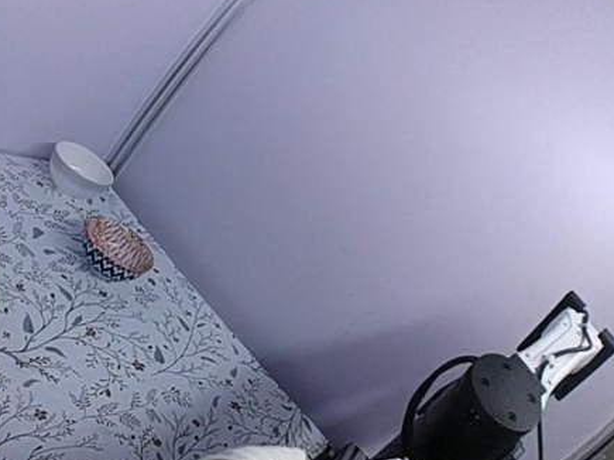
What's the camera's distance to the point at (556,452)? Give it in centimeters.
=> 68.4
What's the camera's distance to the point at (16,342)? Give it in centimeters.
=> 44.3
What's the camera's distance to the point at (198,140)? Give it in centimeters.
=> 91.4
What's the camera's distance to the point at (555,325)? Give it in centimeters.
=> 46.5
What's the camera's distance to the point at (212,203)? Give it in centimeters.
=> 90.0
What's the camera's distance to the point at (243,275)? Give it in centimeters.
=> 87.5
